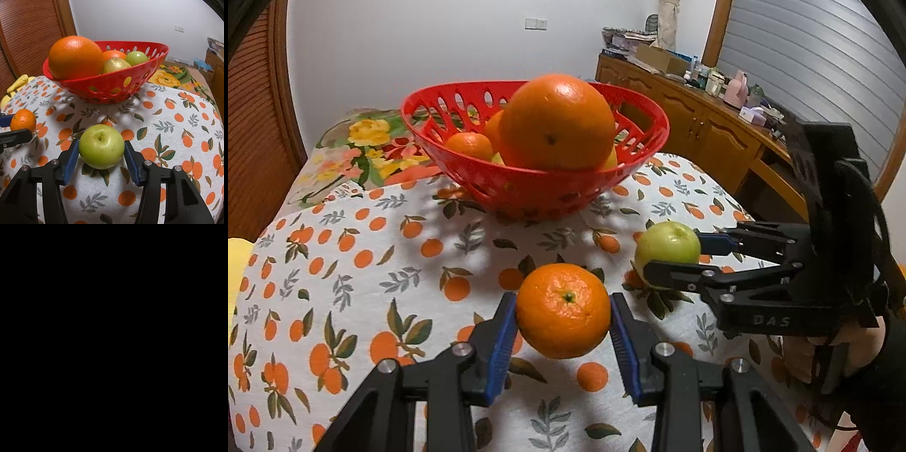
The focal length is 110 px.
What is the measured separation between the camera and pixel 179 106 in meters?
0.187

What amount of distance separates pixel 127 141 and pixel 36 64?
105.0 centimetres

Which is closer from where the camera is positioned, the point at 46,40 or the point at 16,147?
the point at 16,147

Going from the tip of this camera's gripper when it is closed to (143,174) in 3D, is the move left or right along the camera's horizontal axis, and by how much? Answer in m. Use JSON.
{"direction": "right", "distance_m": 0.037}

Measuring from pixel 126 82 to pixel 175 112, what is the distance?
12.0 cm

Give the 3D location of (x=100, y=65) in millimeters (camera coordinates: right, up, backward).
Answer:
(-15, 65, -137)

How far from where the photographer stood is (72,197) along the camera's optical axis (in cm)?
9.6

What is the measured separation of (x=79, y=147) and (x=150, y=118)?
0.125 m

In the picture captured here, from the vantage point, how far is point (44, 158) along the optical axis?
135 millimetres

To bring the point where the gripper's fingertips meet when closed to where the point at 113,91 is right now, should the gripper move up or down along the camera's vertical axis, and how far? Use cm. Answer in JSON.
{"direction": "up", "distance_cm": 6.8}

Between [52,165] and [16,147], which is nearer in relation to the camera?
[52,165]

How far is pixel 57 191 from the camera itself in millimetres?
45

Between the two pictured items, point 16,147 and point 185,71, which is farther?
point 185,71

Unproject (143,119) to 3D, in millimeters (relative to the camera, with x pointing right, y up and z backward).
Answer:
(54, -13, -176)

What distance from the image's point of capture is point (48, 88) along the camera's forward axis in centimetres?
28.8

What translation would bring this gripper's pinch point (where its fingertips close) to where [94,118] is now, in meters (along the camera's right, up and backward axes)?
(-0.020, 0.027, -0.058)

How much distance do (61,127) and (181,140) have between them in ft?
0.684

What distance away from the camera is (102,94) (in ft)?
0.482

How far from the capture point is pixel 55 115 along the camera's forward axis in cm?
20.1

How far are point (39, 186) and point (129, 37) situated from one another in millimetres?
2127

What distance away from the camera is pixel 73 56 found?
103 millimetres

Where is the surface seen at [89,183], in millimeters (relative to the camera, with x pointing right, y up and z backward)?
(-27, -91, -111)

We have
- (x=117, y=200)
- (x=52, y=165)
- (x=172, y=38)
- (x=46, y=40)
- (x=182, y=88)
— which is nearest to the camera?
(x=52, y=165)

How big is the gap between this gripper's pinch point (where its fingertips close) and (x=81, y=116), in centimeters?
8.4

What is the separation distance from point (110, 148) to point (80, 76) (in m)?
0.091

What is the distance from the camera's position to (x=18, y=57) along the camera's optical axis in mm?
522

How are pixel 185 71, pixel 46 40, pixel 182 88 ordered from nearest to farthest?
pixel 182 88 → pixel 46 40 → pixel 185 71
